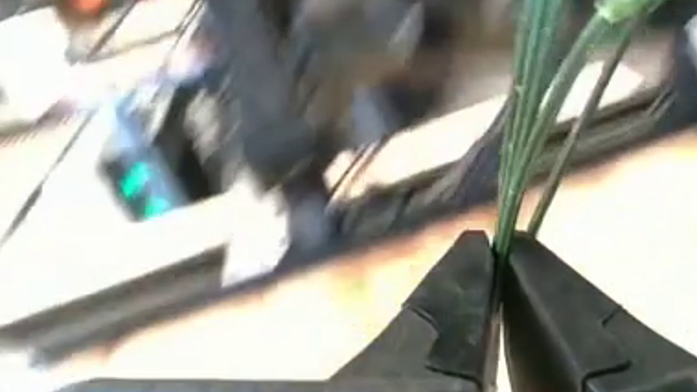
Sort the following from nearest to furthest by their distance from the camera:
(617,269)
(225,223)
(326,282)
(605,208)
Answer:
(617,269)
(605,208)
(326,282)
(225,223)

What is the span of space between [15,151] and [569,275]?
14.516 feet

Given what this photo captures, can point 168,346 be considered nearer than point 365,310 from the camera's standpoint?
No

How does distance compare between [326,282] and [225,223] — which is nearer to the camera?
[326,282]

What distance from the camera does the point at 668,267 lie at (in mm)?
380

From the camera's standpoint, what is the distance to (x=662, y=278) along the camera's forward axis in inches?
14.76

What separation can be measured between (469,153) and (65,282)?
405 mm

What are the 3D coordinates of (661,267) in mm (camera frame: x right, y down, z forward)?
(213, 50, 383)

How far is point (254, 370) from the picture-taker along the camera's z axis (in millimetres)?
451

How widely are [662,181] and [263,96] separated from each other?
32.0 cm

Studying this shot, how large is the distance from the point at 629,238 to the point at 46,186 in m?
3.42

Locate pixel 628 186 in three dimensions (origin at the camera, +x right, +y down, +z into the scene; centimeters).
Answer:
(22.9, -0.7, 46.2)

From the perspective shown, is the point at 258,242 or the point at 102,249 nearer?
the point at 258,242

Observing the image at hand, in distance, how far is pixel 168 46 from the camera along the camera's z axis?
59.80 inches

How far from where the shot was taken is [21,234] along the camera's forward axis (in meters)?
2.94

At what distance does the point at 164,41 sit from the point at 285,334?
4.036ft

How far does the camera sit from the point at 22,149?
3993 mm

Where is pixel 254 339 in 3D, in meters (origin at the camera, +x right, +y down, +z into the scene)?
(-0.069, 0.109, 0.480)

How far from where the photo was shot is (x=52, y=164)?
360.1cm

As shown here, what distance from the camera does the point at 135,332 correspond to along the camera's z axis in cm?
54.3

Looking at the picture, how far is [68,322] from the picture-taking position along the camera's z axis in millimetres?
560

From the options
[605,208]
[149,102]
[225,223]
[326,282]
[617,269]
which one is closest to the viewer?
[617,269]

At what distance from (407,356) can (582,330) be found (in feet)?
0.07
